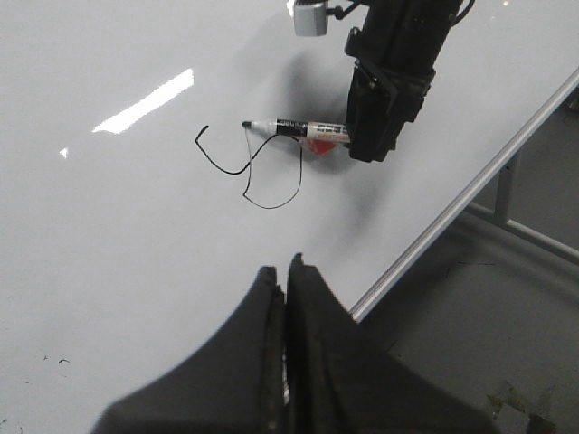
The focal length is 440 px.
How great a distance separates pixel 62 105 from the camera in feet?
1.089

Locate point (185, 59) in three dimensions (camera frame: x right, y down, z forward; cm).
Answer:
(-8.8, -11.5, 37.3)

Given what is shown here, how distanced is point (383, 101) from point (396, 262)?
0.197 metres

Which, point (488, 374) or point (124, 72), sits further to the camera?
point (488, 374)

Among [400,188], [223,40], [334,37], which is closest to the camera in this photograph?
[223,40]

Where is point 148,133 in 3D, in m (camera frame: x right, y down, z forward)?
(-0.114, -0.051, 0.360)

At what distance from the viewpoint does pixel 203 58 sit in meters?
0.380

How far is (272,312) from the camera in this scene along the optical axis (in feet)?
0.343

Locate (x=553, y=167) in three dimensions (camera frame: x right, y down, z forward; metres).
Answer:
(0.811, -0.090, 1.381)

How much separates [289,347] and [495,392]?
111.8cm

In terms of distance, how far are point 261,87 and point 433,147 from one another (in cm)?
21.4

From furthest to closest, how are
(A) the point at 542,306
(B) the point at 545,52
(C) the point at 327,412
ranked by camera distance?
(A) the point at 542,306
(B) the point at 545,52
(C) the point at 327,412

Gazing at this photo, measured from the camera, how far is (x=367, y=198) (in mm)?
457

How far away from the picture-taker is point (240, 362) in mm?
73

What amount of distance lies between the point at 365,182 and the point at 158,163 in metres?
0.207

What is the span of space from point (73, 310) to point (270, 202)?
181 mm

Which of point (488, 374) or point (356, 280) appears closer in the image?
point (356, 280)

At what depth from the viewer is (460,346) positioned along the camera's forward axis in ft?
3.693

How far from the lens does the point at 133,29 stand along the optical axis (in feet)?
1.162

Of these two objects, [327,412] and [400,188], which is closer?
[327,412]

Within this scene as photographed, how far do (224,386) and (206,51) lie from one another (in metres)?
0.357

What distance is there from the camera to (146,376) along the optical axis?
359 mm

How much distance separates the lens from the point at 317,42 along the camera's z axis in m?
0.430
